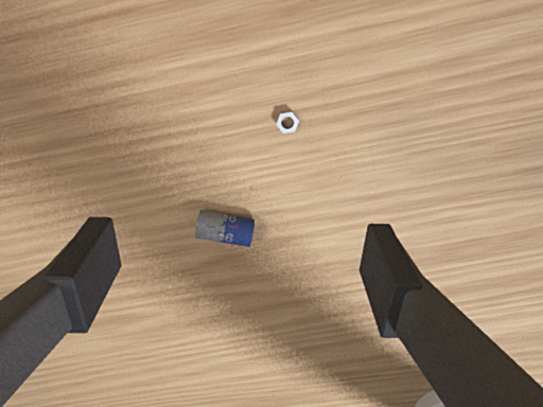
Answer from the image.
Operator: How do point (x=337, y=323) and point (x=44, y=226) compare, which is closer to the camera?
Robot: Point (x=44, y=226)
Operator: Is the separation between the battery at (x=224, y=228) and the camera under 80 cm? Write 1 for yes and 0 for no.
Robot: 1
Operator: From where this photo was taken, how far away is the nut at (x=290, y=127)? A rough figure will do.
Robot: 31 cm
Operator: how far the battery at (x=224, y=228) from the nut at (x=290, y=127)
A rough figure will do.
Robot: 10 cm
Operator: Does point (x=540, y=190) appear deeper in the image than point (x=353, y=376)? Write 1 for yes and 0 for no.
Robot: 0
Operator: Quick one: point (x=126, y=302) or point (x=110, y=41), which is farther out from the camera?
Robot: Point (x=126, y=302)
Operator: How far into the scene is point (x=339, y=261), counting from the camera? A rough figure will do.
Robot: 38 cm
